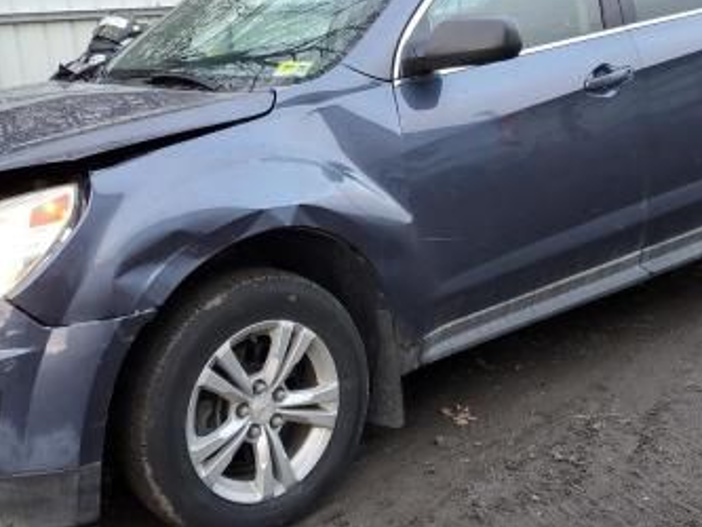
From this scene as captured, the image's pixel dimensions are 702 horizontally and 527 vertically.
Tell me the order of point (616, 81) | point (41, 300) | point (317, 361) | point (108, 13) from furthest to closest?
point (108, 13) → point (616, 81) → point (317, 361) → point (41, 300)

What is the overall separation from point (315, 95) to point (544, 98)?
902 millimetres

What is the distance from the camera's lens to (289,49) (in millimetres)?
3434

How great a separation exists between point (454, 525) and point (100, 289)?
4.18ft

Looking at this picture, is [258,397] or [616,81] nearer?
[258,397]

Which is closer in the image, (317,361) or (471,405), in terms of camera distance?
(317,361)

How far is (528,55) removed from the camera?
3.62m

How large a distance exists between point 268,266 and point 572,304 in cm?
134

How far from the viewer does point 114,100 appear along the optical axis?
320 cm

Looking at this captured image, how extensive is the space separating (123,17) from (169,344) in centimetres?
853

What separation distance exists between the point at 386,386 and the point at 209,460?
2.23 feet

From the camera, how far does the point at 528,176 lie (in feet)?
11.6

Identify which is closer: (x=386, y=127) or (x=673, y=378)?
(x=386, y=127)

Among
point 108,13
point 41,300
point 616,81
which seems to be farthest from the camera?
point 108,13

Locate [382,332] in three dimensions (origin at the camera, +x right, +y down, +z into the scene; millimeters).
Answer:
(98, 213, 3274)

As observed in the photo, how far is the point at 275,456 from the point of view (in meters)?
3.03

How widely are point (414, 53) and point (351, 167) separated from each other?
469mm

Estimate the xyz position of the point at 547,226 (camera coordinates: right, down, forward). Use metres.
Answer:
(0.68, -0.13, 3.65)

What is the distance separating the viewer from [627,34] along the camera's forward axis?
3.92 m

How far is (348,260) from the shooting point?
3.19 metres

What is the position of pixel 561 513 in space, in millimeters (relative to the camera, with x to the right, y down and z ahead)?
(627, 742, 3148)

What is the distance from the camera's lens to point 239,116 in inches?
118

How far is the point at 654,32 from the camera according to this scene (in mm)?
4007
